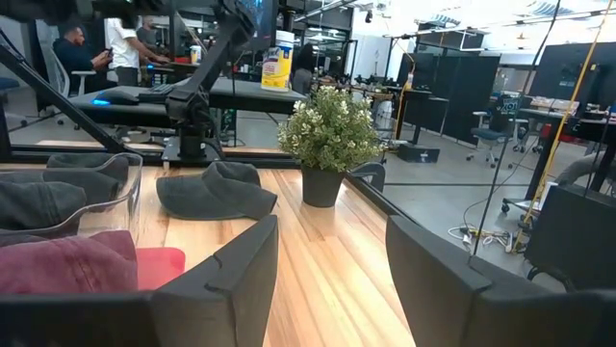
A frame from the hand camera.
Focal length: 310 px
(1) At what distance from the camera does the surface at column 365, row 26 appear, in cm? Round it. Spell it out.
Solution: four hundred eighty-five centimetres
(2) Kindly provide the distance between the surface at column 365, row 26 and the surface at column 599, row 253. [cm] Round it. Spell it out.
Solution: four hundred twenty-nine centimetres
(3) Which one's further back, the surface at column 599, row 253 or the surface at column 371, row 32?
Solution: the surface at column 371, row 32
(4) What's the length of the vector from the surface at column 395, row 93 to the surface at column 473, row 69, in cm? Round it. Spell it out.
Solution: one hundred twenty-one centimetres
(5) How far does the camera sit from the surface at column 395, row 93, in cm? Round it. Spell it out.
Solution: four hundred thirty-four centimetres
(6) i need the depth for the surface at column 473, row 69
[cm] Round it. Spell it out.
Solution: four hundred forty-three centimetres
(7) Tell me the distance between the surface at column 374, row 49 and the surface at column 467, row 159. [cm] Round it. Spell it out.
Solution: two hundred twenty centimetres
